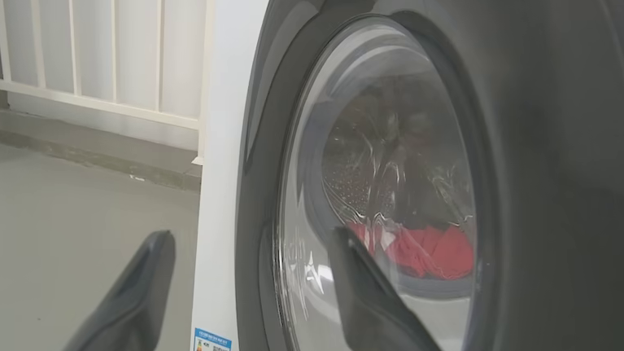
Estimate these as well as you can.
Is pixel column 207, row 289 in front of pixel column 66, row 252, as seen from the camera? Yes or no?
yes

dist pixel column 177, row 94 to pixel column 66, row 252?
0.574 meters

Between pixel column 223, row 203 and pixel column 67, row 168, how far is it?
1.071 meters

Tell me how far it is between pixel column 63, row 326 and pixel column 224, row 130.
0.554 meters

